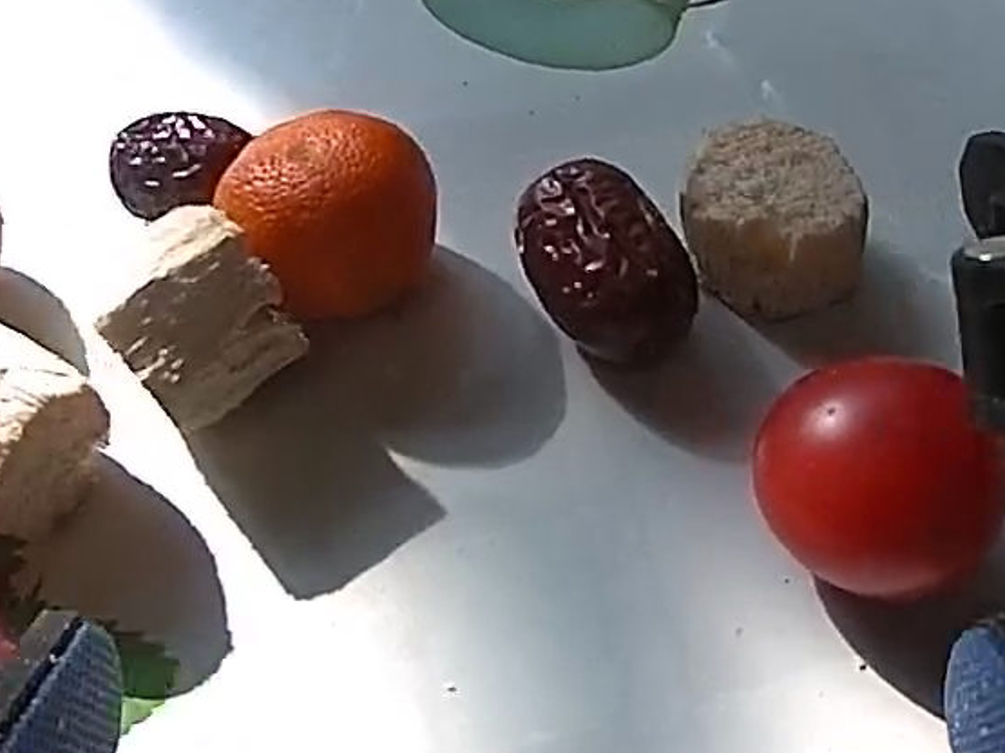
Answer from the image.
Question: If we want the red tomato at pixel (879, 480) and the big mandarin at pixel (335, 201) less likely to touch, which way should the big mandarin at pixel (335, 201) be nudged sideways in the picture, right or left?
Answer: left

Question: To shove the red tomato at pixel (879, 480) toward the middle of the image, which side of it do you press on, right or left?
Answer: right

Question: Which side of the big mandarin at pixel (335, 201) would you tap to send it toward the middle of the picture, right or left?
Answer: left

